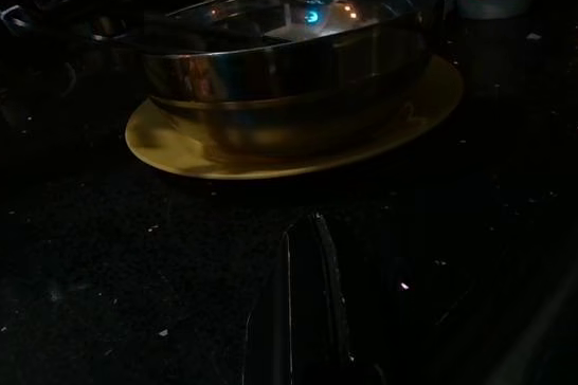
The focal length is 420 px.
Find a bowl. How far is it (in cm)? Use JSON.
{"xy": [292, 71], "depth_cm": 17.6}
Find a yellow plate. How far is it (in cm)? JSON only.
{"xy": [154, 141], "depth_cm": 24.8}
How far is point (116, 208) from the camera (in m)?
0.213
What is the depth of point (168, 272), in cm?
16.9
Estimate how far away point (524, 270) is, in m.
0.149
